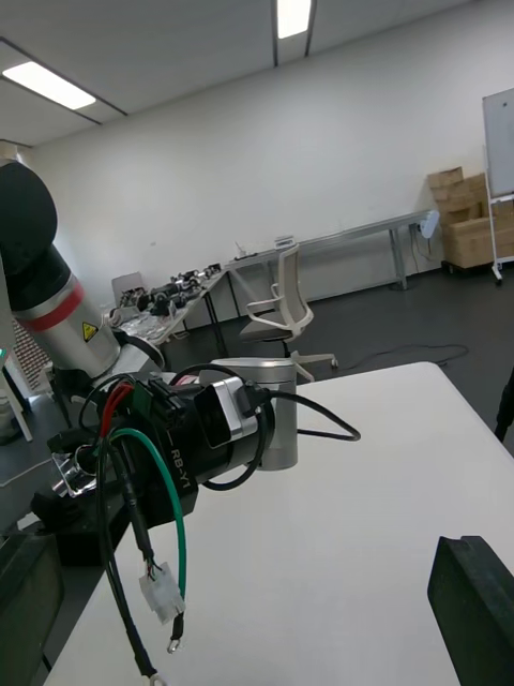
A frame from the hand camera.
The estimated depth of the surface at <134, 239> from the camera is 5032 millimetres.
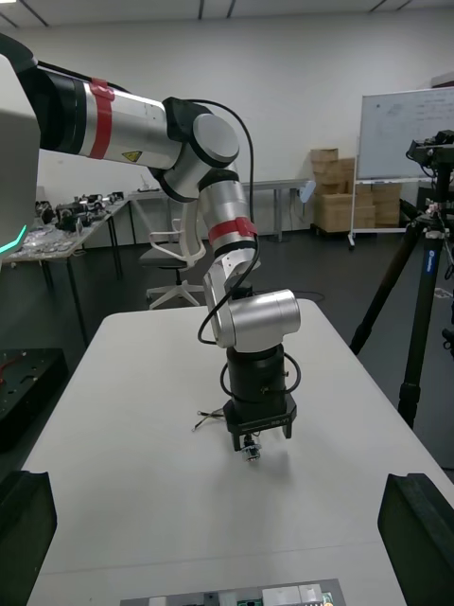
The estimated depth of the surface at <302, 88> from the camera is 4444 millimetres.
